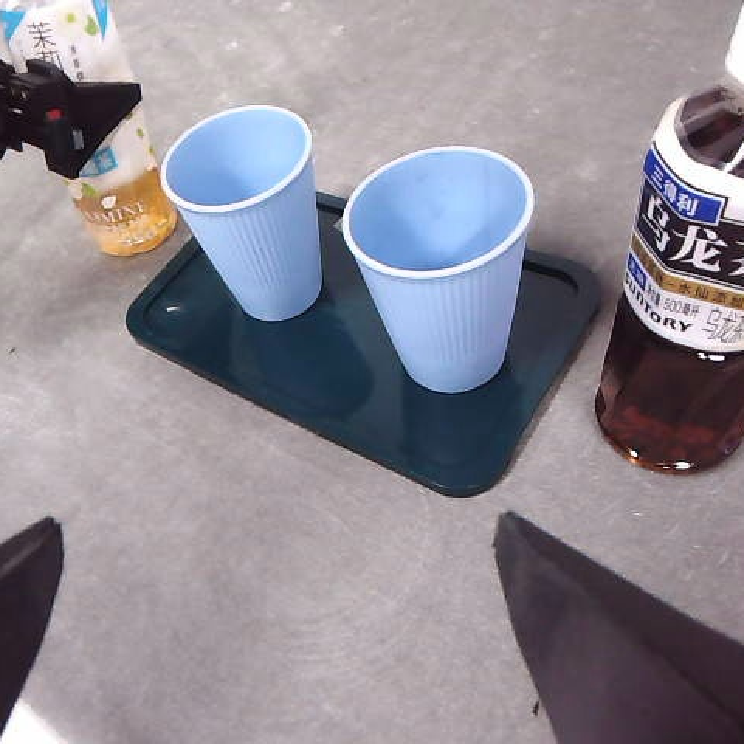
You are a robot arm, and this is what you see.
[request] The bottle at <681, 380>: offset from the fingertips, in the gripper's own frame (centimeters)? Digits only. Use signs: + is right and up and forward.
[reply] 15.6, -3.1, 15.0
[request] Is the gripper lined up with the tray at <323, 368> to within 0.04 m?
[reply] No
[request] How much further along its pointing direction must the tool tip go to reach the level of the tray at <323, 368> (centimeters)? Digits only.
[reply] 27.7
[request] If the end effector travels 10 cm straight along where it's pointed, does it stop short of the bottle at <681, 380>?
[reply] Yes
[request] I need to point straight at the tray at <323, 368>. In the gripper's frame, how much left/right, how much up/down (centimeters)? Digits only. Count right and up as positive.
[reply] 2.5, -7.5
